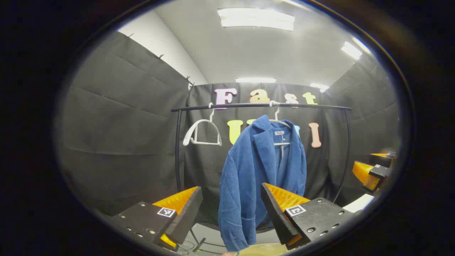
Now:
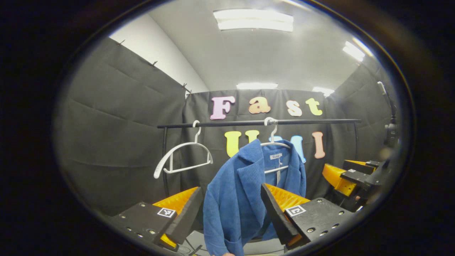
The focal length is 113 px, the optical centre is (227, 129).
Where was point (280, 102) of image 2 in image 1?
[279, 94]
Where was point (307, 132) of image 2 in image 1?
[304, 123]
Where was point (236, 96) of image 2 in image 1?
[238, 88]
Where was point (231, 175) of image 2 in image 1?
[248, 140]
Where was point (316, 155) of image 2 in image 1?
[313, 145]
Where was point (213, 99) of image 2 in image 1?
[216, 90]
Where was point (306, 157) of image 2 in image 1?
[304, 145]
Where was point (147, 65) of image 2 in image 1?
[154, 57]
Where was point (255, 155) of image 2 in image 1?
[265, 125]
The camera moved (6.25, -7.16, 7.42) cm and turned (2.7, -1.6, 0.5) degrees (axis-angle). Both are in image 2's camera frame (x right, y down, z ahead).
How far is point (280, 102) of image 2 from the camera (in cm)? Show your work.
Same point in image 1: (279, 94)
Lens distortion: too large to triangulate
Depth ≈ 109.8 cm
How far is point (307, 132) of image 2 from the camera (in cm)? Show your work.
Same point in image 1: (304, 123)
Lens distortion: too large to triangulate
Depth ≈ 86.4 cm
